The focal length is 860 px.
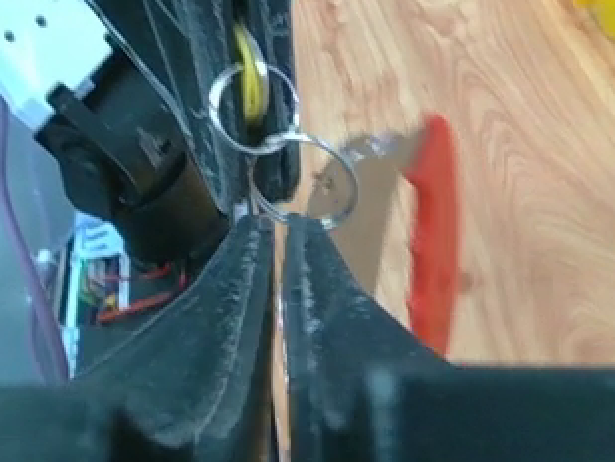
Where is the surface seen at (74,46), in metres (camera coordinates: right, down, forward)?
(-0.123, -0.097, 0.438)

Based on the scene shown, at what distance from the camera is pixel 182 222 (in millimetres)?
518

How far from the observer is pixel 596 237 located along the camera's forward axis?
47.2 cm

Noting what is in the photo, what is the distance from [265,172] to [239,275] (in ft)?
0.209

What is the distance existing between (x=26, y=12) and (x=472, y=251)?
0.276 meters

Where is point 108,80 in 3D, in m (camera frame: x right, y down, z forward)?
(-0.107, -0.081, 0.449)

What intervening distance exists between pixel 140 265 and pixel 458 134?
0.726 ft

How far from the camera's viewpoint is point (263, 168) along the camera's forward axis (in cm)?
17.6

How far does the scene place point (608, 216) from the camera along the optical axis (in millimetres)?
478

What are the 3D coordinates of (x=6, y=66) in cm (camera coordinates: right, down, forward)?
(-15.4, -8.4, 42.6)

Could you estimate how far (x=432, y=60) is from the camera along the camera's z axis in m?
0.607

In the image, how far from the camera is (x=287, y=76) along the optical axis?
17.0 centimetres

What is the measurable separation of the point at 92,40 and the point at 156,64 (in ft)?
0.879

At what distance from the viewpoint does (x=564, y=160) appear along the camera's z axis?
0.512 metres

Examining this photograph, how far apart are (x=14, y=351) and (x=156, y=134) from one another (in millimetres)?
192

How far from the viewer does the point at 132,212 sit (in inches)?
19.41

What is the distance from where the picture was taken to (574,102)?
0.539 m
